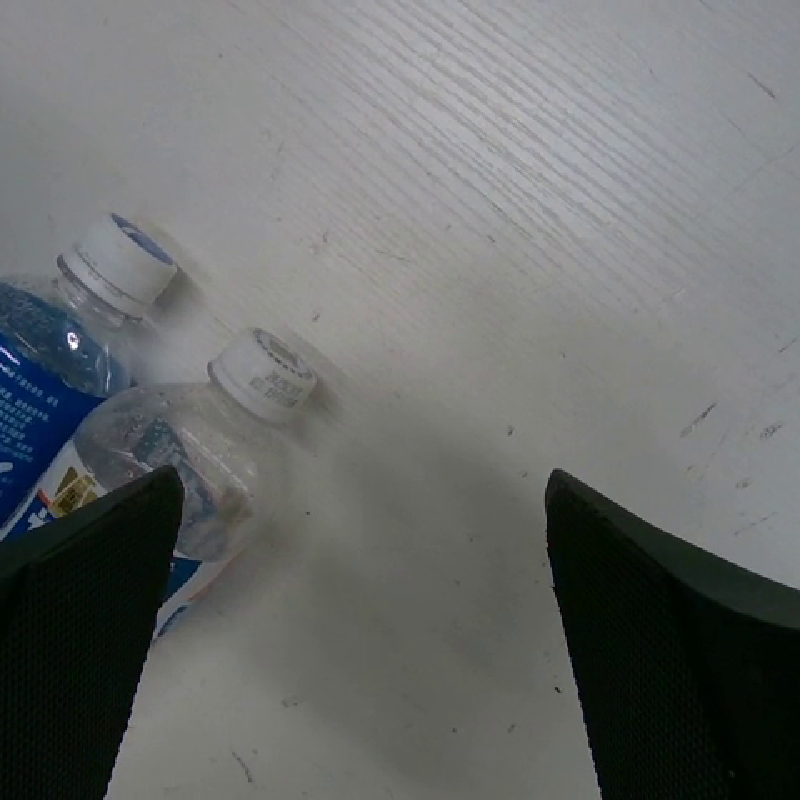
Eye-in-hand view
If the bottle seen at x=212, y=429 is the target, which direction of camera turn would worsen the aim, left or right?
a) right
b) left
Answer:
a)
The bottle seen at x=212, y=429 would fall on which page of a book spread, right or left, if the image is printed as-is?
a) right
b) left
Answer:
b)
